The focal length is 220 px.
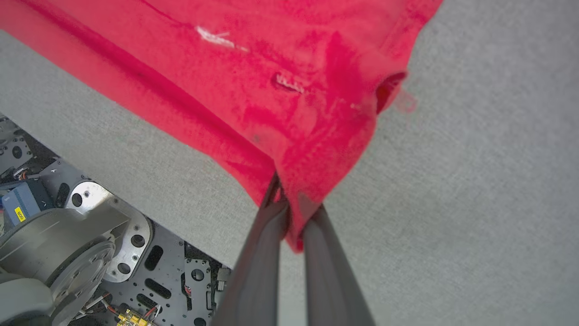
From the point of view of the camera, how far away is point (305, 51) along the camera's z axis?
0.128m

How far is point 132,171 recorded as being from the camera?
16.8 centimetres

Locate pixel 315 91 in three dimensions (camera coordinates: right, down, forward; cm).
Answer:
(1.6, -4.1, 13.1)

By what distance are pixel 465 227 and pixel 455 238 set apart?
0.010 m

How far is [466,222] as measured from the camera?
14.9 cm

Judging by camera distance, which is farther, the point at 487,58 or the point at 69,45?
the point at 69,45

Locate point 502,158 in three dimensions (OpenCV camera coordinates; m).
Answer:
(0.140, -0.001, 0.138)

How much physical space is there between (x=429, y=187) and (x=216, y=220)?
0.508ft

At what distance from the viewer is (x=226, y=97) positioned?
0.143 metres

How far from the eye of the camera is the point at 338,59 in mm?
124

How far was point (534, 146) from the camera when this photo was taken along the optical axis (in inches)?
5.35

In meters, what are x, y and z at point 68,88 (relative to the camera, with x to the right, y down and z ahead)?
(-0.167, -0.054, 0.160)

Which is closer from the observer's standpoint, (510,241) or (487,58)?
(487,58)

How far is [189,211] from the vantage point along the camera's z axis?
17.1cm

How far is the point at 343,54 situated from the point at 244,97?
0.064 metres

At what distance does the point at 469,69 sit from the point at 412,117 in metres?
0.043

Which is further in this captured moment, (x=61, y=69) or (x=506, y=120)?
(x=61, y=69)

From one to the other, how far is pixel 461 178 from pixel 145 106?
0.223m

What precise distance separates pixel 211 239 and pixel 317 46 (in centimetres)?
15.9

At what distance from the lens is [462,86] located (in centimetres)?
13.2

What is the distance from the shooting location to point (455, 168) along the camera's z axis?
0.464 feet
